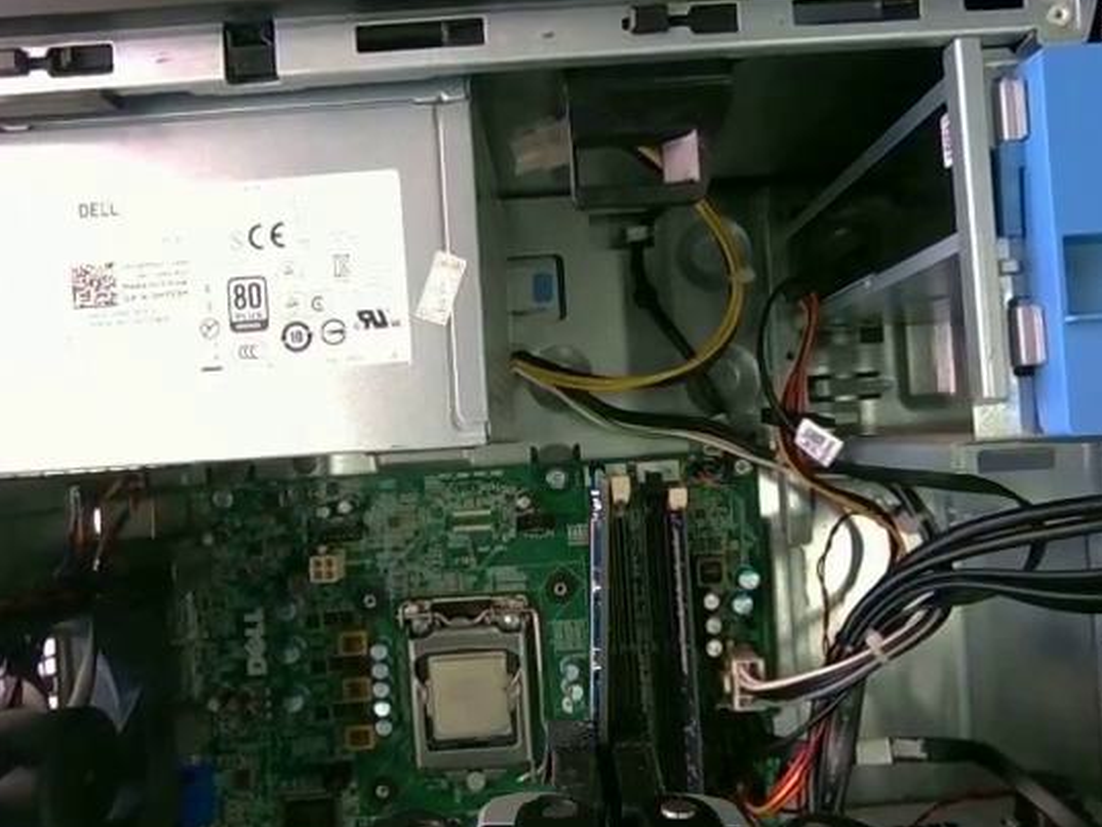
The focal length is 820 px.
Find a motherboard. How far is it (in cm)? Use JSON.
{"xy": [384, 635], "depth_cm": 31.7}
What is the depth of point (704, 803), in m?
0.112
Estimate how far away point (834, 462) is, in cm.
24.7
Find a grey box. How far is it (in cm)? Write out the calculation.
Position in the image: (189, 276)
Edges: (175, 101), (198, 459)
Size in the image = √((198 - 175)² + (459 - 101)²) = 359 px
Real size ≈ 7.9 cm
Depth = focal length × real size / size in the image = 820 × 7.9 / 359 = 18.0 cm
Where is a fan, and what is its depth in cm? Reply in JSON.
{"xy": [56, 784], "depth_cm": 21.0}
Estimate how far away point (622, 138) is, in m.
0.181
